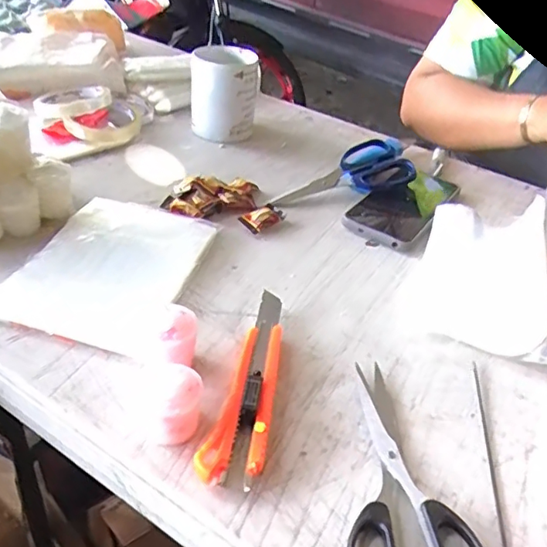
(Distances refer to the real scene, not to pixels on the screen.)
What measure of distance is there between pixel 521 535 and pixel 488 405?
0.311 feet

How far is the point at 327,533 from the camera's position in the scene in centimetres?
31.7

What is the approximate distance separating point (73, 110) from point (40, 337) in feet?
1.18

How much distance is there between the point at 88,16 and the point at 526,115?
64.0cm

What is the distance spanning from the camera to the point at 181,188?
0.56m

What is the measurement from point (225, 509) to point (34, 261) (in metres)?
0.27

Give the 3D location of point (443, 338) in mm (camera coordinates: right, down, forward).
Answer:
(138, 52, 445)

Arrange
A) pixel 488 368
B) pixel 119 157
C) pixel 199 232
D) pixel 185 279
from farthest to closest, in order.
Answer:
pixel 119 157, pixel 199 232, pixel 185 279, pixel 488 368

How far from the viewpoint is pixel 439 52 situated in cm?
80.3

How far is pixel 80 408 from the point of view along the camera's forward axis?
1.208 feet

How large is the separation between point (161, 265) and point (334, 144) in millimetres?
332

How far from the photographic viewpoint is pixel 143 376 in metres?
0.38

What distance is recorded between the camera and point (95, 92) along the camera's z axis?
0.69 metres

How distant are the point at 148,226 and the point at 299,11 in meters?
1.98

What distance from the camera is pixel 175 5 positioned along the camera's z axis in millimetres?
1851

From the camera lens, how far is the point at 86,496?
0.74 meters

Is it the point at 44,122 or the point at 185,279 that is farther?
the point at 44,122

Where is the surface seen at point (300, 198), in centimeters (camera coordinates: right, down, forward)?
(2.9, -8.0, 58.7)

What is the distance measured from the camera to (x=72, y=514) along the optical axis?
0.74 meters

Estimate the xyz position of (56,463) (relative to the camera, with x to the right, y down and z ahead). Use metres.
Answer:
(-0.279, 0.245, 0.702)

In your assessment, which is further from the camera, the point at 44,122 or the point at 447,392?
the point at 44,122

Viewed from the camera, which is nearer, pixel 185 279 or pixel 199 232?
pixel 185 279

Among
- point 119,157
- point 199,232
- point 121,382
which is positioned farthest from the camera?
point 119,157
